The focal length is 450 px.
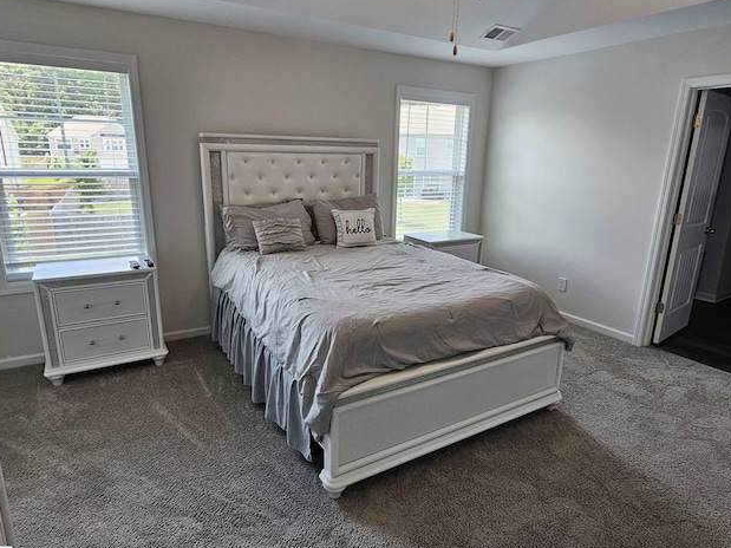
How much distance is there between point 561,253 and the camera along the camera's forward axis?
4.26 meters

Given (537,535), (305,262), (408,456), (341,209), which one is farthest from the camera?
(341,209)

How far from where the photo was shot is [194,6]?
2.88 metres

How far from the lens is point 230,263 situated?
3189 mm

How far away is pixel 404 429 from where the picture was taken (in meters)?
2.17

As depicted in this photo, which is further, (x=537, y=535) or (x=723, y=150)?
(x=723, y=150)

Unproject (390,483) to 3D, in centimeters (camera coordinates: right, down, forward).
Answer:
(12, 100, 213)

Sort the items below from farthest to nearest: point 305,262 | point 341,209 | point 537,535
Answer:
point 341,209
point 305,262
point 537,535

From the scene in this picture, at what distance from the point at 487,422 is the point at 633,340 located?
6.69ft

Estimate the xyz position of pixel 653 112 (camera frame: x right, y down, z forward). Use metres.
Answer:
(2.21, -1.24, 3.41)

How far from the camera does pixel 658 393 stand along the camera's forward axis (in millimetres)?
2975

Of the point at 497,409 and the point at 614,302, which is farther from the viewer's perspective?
the point at 614,302

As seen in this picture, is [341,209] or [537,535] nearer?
[537,535]

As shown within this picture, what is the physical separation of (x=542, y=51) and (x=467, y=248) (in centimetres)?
183

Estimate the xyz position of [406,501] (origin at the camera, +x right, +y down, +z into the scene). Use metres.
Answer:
(0.19, 1.03, 2.03)

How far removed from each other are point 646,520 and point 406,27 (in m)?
3.36

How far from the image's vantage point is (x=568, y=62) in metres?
3.93

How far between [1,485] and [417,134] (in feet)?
13.7

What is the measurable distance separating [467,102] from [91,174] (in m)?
3.49

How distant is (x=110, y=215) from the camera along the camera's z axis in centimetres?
326

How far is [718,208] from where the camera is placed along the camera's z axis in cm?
477

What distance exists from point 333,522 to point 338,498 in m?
0.13

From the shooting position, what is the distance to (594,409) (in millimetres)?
2784
